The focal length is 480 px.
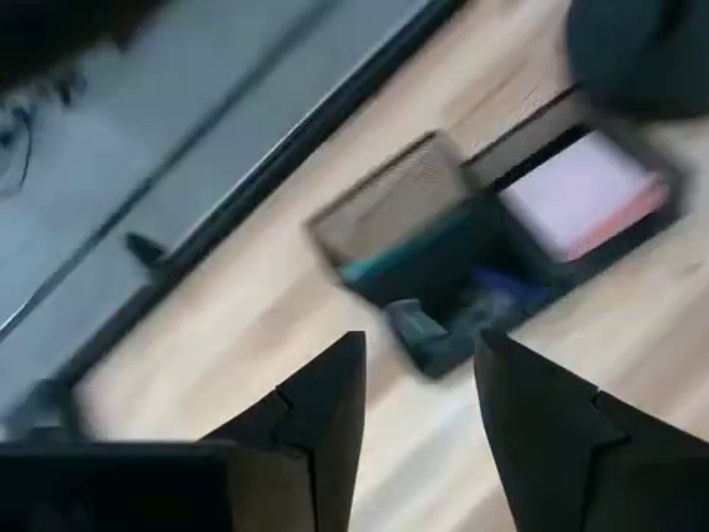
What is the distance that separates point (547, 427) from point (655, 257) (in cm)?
28.9

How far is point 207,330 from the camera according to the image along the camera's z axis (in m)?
0.441

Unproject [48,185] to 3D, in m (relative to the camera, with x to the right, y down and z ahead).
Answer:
(-1.445, -0.380, 2.324)

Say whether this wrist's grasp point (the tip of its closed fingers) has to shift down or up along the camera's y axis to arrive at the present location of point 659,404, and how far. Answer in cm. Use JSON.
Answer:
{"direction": "down", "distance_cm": 6.2}

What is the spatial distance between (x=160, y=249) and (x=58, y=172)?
7.387ft

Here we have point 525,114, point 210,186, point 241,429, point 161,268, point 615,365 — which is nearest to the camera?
point 241,429

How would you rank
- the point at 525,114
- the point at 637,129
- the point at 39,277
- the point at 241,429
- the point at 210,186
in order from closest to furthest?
the point at 241,429 < the point at 637,129 < the point at 525,114 < the point at 210,186 < the point at 39,277

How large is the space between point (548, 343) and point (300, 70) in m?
1.780

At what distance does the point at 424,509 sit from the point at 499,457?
25.1 cm

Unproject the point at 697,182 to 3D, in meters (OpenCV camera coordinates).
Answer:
(0.231, -0.056, 0.307)

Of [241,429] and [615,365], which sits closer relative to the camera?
[241,429]

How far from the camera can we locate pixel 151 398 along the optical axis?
43.9 centimetres

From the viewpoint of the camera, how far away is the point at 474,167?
379mm

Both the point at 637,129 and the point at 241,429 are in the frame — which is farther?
the point at 637,129

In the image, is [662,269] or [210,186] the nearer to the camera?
[662,269]

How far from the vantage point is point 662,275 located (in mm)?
296

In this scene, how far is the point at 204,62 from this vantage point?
214.8cm

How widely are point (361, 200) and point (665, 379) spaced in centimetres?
21.4

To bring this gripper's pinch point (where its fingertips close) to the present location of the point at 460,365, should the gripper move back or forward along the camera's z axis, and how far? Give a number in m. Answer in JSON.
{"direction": "forward", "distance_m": 0.222}

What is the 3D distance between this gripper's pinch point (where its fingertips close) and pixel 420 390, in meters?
0.240

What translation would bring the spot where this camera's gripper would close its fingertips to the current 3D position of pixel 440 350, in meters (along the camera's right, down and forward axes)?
(0.044, 0.039, 0.222)

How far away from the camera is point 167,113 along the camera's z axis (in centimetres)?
213.2

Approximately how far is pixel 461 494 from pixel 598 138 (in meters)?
0.272

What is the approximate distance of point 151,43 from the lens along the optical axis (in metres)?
2.399

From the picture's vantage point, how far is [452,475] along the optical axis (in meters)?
0.307

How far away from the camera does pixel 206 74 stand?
6.923 feet

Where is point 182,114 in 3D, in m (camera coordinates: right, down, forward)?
(-0.731, -0.646, 2.080)
